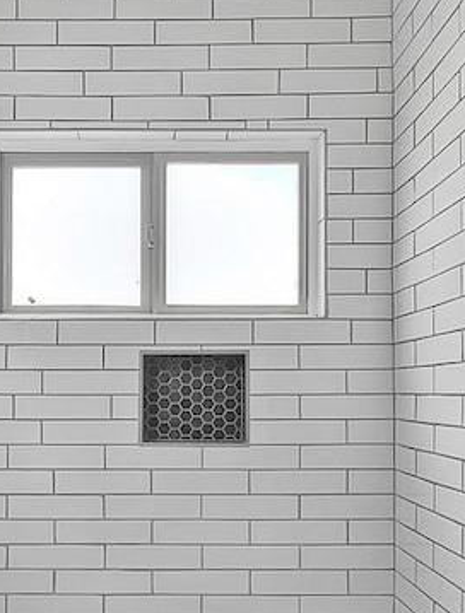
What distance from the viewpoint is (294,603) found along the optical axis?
123 inches

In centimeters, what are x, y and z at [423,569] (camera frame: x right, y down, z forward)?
(57, 79, 282)

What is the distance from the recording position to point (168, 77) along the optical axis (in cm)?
330

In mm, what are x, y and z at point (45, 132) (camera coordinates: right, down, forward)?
(-637, -585, 3230)

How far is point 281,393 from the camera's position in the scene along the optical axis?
321 cm

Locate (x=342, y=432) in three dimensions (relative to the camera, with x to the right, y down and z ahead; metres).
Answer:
(0.37, 0.43, 3.22)

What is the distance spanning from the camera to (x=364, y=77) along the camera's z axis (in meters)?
3.38

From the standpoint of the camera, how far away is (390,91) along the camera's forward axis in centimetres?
338

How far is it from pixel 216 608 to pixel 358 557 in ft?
1.68

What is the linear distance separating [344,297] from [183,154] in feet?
2.45

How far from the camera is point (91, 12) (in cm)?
330

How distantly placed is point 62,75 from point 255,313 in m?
1.04

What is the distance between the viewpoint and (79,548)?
307cm

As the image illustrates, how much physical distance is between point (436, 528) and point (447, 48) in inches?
52.1

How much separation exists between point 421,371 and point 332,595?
84cm

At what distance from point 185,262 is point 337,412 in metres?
0.74

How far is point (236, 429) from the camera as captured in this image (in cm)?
323

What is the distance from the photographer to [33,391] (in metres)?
3.13
